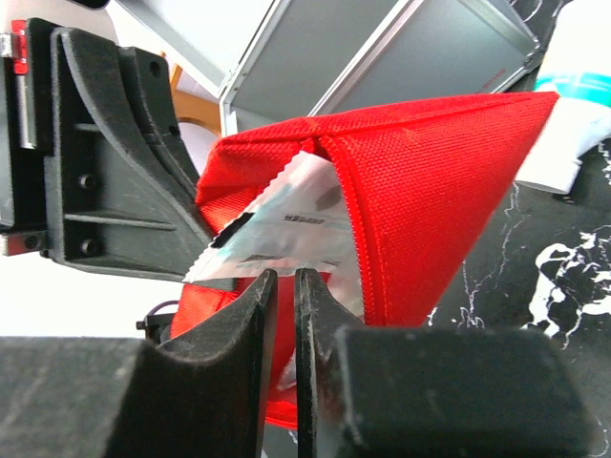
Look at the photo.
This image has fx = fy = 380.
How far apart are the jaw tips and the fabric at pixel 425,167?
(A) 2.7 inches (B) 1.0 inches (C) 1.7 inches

A

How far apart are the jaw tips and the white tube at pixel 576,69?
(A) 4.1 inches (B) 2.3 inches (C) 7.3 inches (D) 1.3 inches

C

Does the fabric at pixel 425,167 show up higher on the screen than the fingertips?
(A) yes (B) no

A

